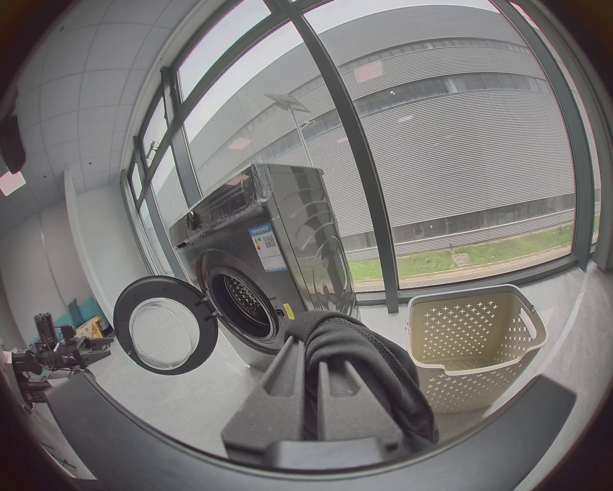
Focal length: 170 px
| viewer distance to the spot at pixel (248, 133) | 97.5 centimeters |
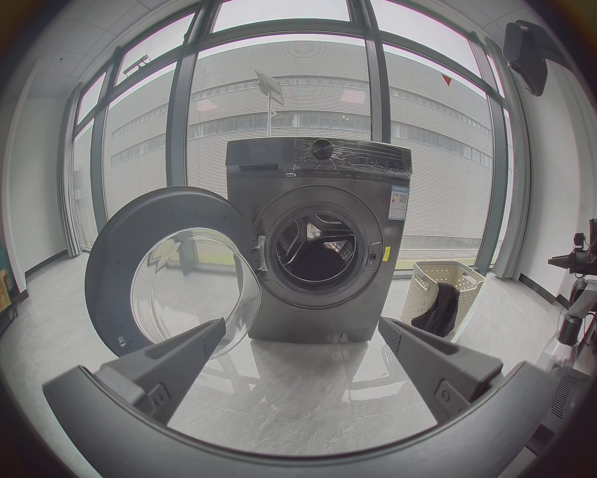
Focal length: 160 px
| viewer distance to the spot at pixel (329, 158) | 42.8 centimeters |
